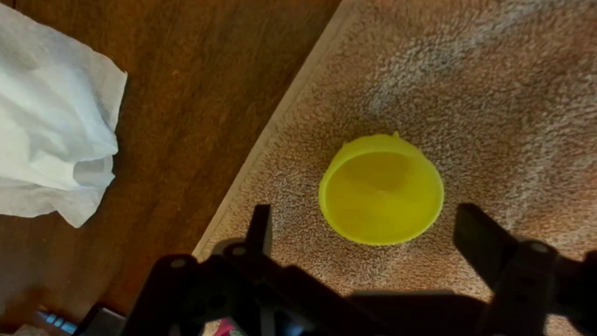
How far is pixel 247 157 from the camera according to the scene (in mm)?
211

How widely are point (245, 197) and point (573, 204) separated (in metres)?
0.196

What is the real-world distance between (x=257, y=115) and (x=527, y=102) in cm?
14.1

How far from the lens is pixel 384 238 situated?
188 millimetres

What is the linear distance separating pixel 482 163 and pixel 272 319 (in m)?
0.153

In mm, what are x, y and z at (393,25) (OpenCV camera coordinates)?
(44, -69, 162)

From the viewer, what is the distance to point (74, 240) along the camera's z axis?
10.39 inches

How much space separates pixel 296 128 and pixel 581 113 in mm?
145

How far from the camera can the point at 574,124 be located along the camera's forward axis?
0.580ft

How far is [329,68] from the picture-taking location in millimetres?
176

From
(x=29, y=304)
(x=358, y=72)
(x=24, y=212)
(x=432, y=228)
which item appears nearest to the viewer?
(x=358, y=72)

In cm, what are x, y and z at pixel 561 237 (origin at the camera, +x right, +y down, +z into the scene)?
(16.1, 4.1, 21.2)

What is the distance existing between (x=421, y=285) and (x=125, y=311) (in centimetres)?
25.2

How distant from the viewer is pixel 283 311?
0.087 meters

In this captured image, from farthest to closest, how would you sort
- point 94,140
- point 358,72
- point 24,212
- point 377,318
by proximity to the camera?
point 24,212 > point 94,140 > point 358,72 > point 377,318

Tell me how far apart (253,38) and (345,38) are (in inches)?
1.85

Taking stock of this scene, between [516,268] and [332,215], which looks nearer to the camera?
[516,268]

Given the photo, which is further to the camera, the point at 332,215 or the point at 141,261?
the point at 141,261

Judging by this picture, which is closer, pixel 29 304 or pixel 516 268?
pixel 516 268

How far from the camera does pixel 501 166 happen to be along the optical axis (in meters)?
0.190

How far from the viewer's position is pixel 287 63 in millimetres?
179

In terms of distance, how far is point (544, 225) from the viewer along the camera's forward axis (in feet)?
0.683

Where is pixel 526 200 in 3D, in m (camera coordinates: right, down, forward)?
(0.133, 0.018, 0.202)
